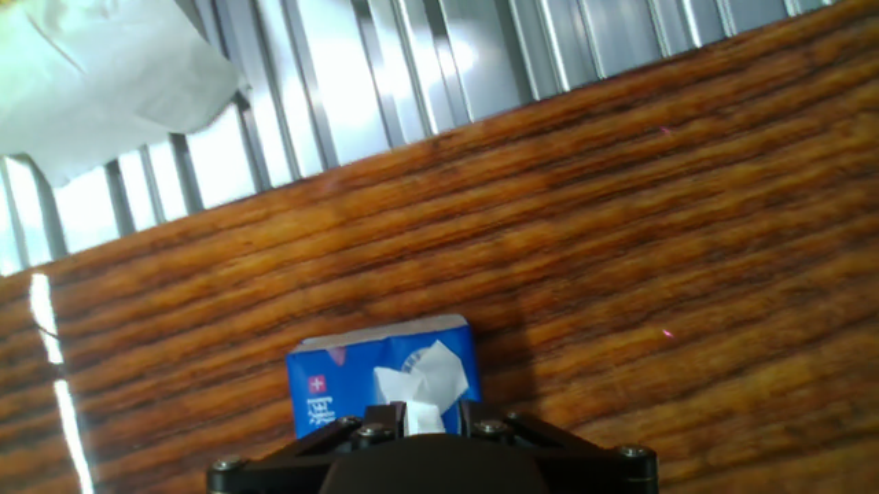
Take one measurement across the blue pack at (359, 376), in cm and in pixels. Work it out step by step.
True size ≈ 9.2 cm
Opposite edges: (292, 390), (475, 354)
Apparent size = √((475 − 292)² + (390 − 354)²) = 187 px
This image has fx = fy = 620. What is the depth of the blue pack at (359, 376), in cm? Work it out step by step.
Distance = focal length × true size ÷ apparent size = 620 × 9.2 ÷ 187 = 30.5 cm
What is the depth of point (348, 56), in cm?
35.9
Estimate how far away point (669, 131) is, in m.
0.36
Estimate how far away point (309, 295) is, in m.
0.35
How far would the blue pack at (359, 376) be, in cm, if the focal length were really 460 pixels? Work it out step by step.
Distance = focal length × true size ÷ apparent size = 460 × 9.2 ÷ 187 = 22.6 cm
